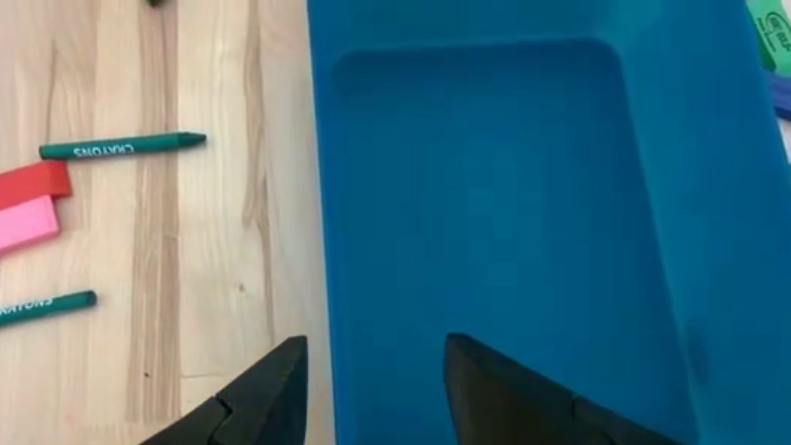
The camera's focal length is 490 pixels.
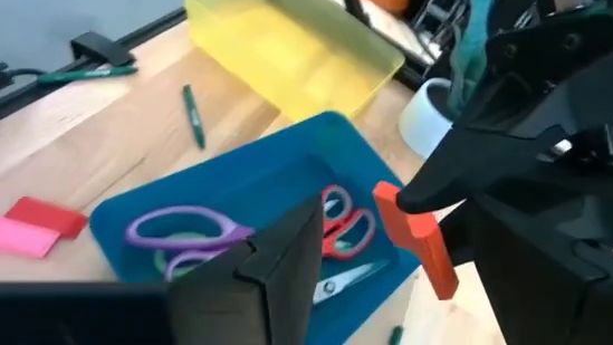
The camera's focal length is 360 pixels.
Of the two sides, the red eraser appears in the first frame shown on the left.
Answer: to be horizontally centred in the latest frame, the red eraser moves left.
